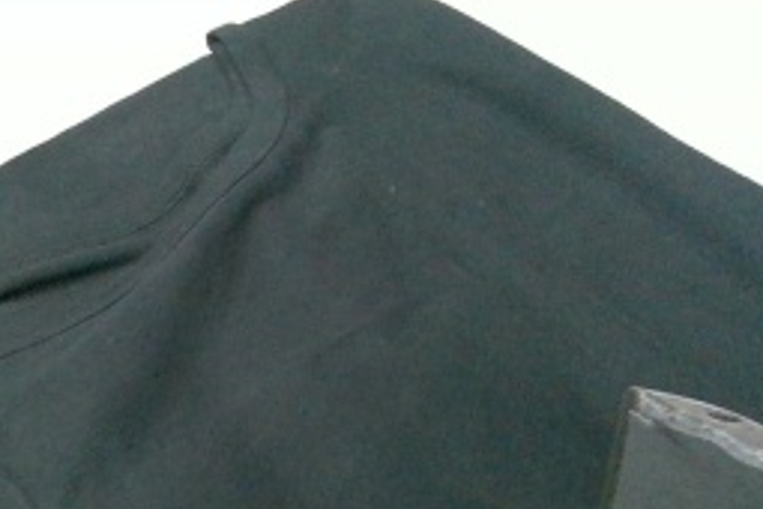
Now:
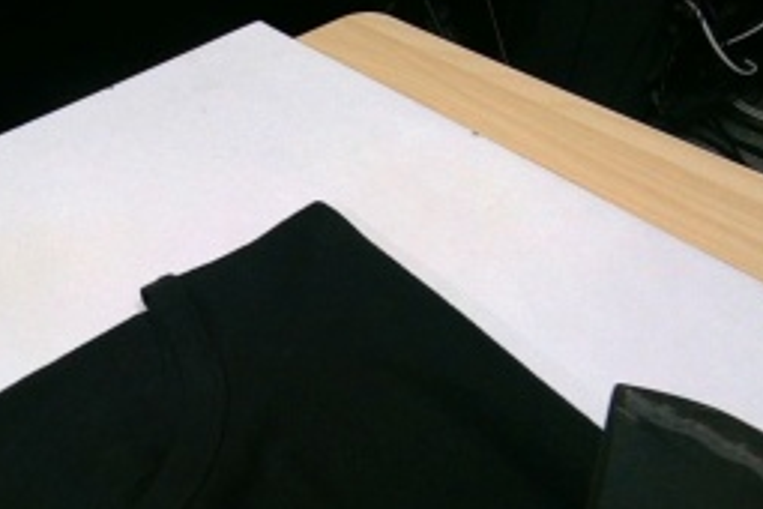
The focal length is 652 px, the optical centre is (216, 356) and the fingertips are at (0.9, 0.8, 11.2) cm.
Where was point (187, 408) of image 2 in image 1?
[253, 112]
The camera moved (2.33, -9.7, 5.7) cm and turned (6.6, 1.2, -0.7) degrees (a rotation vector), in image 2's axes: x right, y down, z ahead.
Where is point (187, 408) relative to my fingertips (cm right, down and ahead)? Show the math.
Same point in image 1: (253, 112)
Lens distortion: small
With the camera's turn undone = (253, 112) rotated by (-6.6, -1.2, 0.7) degrees = (241, 195)
Parallax in y = 195 - 408 = -213 px
Pixels from centre = 195 - 356 = -161 px
Depth = (focal length × move down - pixels from centre × move ahead) / parallax = (652 × (-9.7) - (-161) × 5.7) / (-213) = (-6324.4 - (-917.7)) / (-213) = -5406.7 / (-213) = 25.4 cm
Right of the camera = (x - centre x) × depth / focal length = (187 - 216) × 25.4 / 652 = -1.1 cm
Down from the camera = (y - centre y) × depth / focal length = (408 - 356) × 25.4 / 652 = 2.0 cm
From the fingertips = (right, down, depth) - fingertips = (-1.1, 2.0, 25.4) - (0.9, 0.8, 11.2) = (-2.0, 1.2, 14.2) cm
Would the fingertips close on that exact spot? no
